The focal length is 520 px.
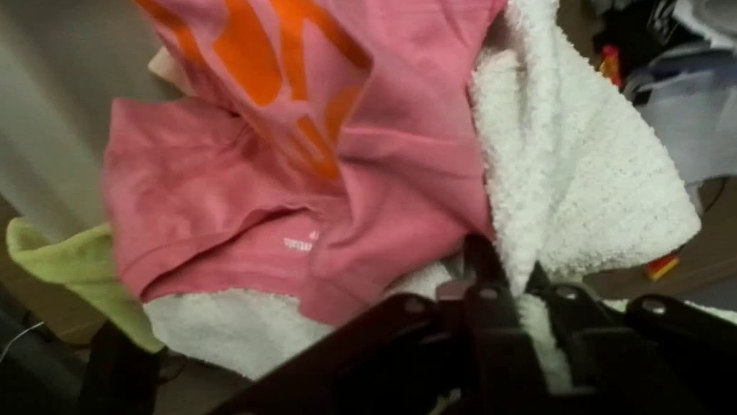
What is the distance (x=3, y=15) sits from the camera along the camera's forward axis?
323 mm

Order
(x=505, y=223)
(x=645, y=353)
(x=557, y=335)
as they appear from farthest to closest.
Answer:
(x=505, y=223)
(x=557, y=335)
(x=645, y=353)

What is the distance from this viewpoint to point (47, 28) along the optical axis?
0.342m

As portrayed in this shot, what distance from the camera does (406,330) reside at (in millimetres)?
111

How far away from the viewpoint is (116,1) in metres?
0.362

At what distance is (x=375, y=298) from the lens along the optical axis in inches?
6.44

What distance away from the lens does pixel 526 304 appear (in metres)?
0.131

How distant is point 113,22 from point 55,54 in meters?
0.043

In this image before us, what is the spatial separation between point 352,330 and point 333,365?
0.012 meters

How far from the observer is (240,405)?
0.301ft

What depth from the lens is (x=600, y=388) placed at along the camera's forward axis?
91 millimetres

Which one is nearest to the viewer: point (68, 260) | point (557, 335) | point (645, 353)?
point (645, 353)

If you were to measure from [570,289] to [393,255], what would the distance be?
52 mm

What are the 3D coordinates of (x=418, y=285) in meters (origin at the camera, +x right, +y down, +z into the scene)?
(0.016, 0.024, 0.163)

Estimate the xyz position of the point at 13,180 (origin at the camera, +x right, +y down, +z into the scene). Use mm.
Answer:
(-213, -16, 331)

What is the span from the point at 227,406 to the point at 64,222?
318 millimetres

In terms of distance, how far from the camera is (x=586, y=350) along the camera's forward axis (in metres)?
0.098

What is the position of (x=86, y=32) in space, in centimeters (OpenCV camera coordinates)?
(-18.6, -11.6, 36.0)

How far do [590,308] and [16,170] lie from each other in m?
0.343

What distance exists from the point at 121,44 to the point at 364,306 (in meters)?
0.311

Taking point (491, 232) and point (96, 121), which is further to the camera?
point (96, 121)

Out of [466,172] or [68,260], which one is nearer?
[466,172]
